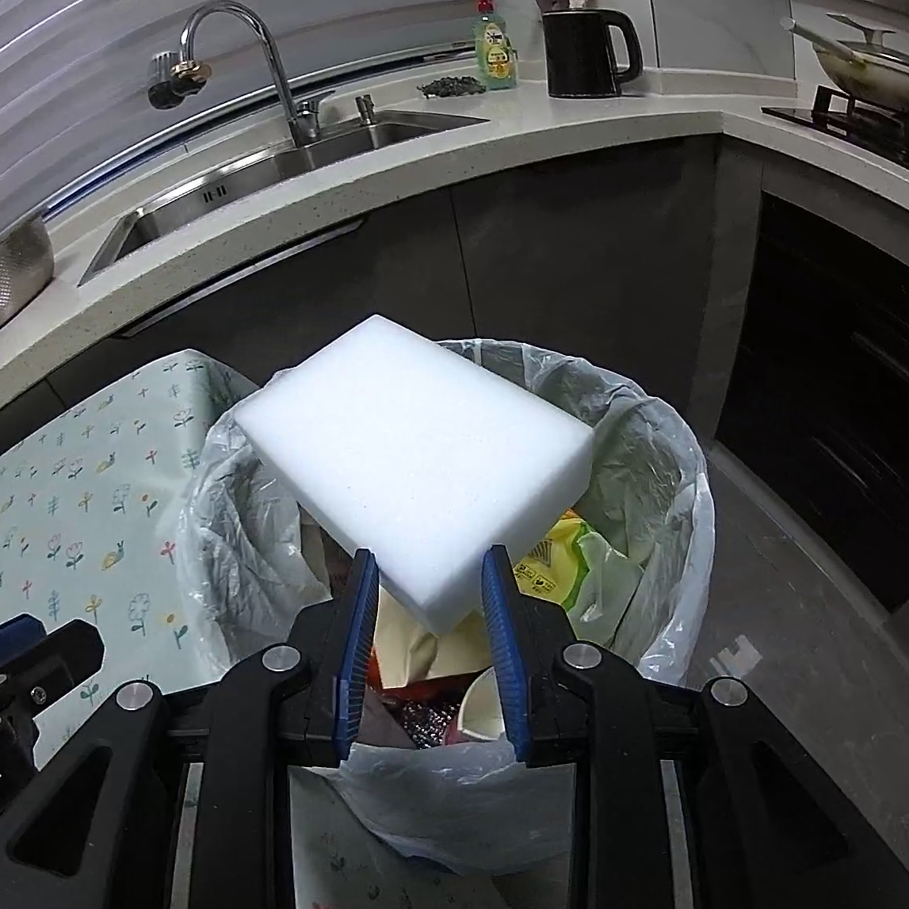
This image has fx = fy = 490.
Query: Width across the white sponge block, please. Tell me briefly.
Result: About 6.8 cm.
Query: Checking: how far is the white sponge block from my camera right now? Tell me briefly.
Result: Looks like 13.5 cm.
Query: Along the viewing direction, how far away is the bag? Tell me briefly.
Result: It's 13.4 cm away.
